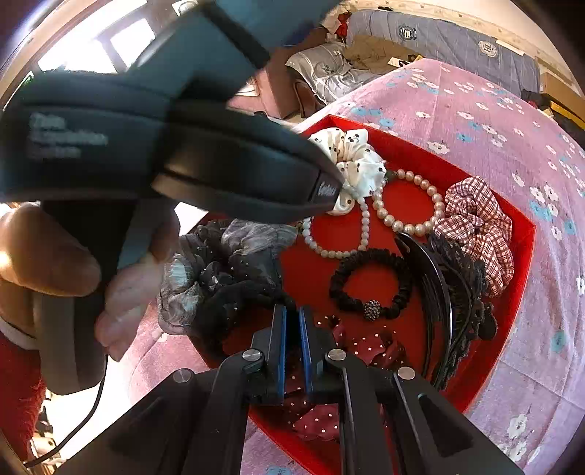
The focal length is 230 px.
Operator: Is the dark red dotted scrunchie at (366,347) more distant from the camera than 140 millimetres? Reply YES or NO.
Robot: NO
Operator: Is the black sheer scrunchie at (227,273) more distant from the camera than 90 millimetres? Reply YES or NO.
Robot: YES
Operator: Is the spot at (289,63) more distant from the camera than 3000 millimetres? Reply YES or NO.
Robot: NO
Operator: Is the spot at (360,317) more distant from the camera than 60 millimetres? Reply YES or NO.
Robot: YES
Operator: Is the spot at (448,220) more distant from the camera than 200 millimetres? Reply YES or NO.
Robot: NO
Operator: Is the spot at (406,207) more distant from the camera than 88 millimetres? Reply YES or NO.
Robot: YES
